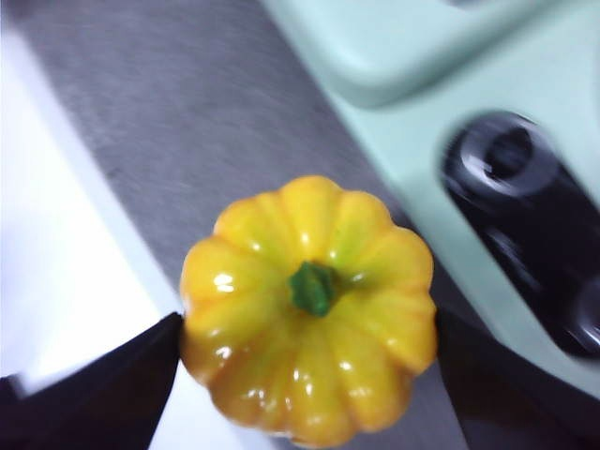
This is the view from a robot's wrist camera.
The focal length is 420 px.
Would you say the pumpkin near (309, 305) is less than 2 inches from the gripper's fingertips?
Yes.
